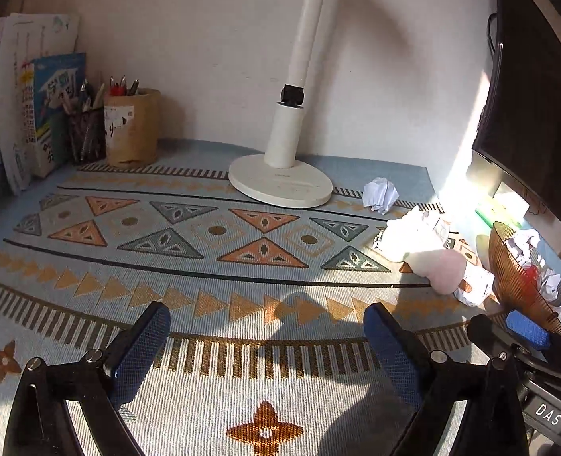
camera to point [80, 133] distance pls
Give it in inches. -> It's roughly 11.6in from the lens.
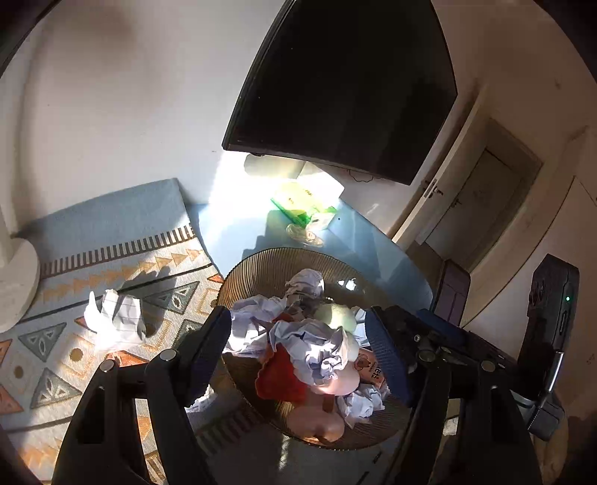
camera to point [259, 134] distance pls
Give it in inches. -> It's roughly 11.4in from the lens.
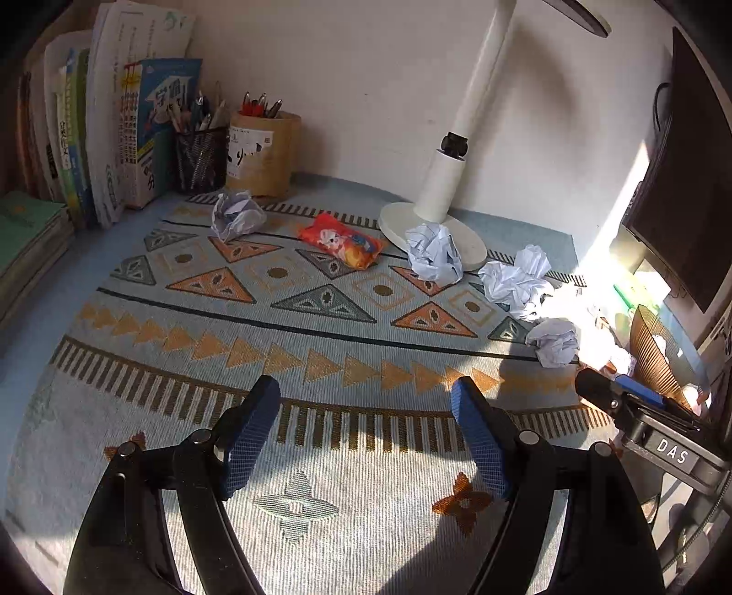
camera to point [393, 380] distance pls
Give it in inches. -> It's roughly 7.6in from the lens.
